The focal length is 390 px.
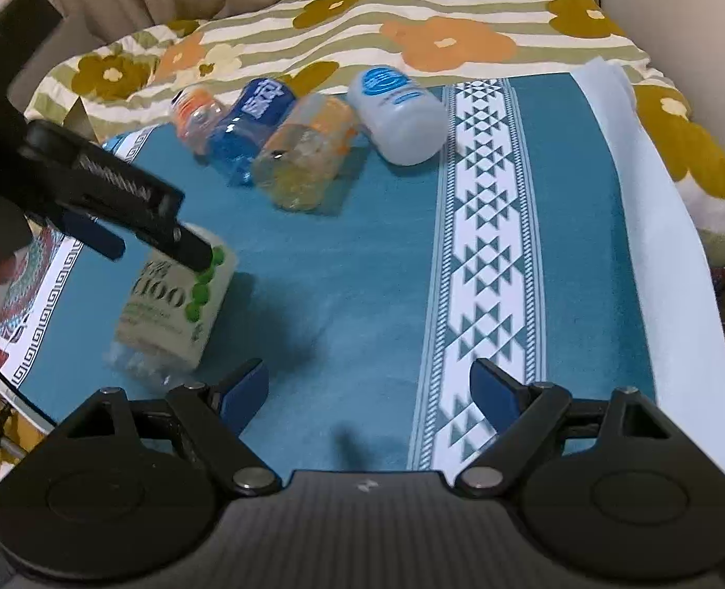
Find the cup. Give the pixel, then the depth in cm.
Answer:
[173, 307], 21.9 cm

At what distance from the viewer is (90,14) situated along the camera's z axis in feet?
3.661

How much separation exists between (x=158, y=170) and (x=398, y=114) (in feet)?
0.980

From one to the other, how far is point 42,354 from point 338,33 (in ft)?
2.790

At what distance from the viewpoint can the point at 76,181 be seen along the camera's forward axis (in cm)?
11.6

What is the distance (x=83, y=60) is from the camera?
98.3 centimetres

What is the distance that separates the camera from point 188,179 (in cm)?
36.2

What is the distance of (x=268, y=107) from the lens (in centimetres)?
29.9

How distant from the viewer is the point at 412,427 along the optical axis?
0.202 metres

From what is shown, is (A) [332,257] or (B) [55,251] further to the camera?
(B) [55,251]

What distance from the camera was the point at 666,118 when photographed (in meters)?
0.317

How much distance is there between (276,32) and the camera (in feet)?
3.111

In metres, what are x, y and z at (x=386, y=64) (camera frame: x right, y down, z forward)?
(0.045, -0.430, 0.636)

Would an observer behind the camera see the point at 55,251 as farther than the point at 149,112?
No

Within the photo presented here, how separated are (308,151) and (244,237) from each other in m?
0.089

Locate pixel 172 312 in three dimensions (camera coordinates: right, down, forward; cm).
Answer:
(-11.7, 1.2, 21.8)

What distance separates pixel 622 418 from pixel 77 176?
0.188m

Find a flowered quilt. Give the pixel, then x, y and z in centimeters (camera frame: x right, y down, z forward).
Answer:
(413,21), at (11.5, -62.0, 71.9)

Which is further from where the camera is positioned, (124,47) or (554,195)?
(124,47)
